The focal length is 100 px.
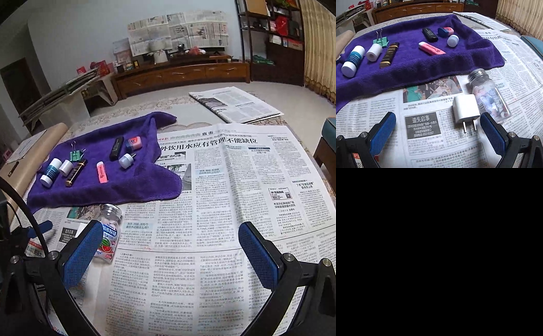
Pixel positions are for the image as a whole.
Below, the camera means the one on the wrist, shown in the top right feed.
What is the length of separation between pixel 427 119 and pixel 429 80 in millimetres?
60

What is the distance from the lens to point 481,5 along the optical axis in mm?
1709

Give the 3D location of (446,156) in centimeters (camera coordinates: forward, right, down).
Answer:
(9.4, 0.9, 8.3)

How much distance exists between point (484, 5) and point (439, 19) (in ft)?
8.105

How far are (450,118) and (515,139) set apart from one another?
8.4 cm

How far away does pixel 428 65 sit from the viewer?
13.9 centimetres

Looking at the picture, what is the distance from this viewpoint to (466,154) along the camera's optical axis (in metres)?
0.095

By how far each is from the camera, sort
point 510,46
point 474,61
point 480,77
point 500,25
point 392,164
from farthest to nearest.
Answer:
1. point 500,25
2. point 510,46
3. point 474,61
4. point 480,77
5. point 392,164

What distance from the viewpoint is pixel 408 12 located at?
1500 mm

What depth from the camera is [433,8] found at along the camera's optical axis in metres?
1.566

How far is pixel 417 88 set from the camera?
0.151 m

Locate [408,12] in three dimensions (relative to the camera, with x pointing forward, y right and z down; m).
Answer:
(1.494, -0.582, -1.343)

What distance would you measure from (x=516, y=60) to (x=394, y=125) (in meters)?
0.303

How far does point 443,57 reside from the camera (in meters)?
0.141

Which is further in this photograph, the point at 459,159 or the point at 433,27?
the point at 433,27

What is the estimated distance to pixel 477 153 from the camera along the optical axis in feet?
0.312

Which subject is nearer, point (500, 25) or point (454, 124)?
point (454, 124)
